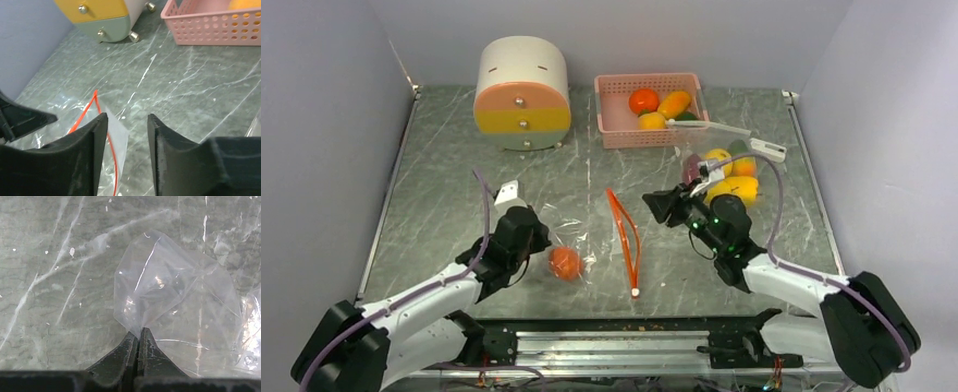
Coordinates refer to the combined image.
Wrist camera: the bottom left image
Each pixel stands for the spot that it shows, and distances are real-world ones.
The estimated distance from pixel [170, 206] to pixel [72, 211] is 0.100 m.
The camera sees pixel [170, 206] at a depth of 0.244 m.
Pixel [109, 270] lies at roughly 0.215 m from the camera.
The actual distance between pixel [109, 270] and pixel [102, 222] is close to 0.044 m.
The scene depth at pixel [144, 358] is 0.091 m.
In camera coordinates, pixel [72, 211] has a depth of 0.209 m.
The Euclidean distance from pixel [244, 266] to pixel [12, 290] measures 0.243 m.
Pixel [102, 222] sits 0.217 m from the camera.
